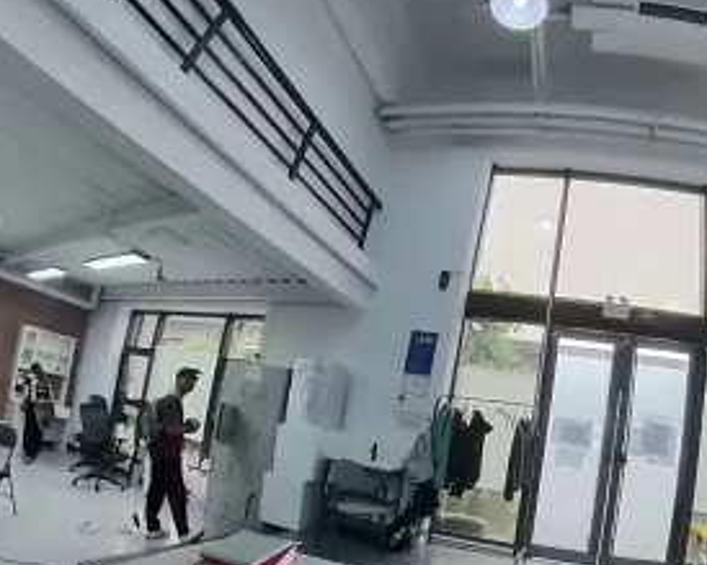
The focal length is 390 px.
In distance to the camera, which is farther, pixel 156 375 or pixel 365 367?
pixel 156 375

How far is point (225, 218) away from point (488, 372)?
2749mm

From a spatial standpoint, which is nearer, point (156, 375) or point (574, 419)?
point (574, 419)

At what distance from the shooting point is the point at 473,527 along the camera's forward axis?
3.194 metres

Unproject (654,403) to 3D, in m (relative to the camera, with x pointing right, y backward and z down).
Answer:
(2.785, -2.809, 1.037)

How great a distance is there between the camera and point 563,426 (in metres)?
3.172

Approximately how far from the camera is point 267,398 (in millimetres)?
4134

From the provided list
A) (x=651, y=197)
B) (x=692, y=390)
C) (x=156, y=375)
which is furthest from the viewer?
(x=156, y=375)

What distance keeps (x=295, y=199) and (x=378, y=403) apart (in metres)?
2.058

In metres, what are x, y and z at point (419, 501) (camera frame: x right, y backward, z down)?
(0.493, -3.216, 1.989)

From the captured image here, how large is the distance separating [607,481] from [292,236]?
3.580 meters

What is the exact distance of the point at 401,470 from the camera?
3389 millimetres

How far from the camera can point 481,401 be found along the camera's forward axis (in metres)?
3.653

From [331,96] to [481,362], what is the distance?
3162 millimetres

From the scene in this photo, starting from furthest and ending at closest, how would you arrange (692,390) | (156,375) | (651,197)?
(156,375) → (651,197) → (692,390)

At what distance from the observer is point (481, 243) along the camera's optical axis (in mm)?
4470

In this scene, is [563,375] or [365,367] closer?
[563,375]

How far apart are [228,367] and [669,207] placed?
533.3 centimetres

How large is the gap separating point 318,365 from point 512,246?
247.0 centimetres

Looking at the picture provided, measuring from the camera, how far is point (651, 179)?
381.1 cm

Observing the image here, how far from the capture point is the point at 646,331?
310.7 cm

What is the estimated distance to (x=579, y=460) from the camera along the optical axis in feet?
9.709

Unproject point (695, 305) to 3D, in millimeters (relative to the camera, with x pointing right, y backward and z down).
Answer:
(3372, -2987, 19)
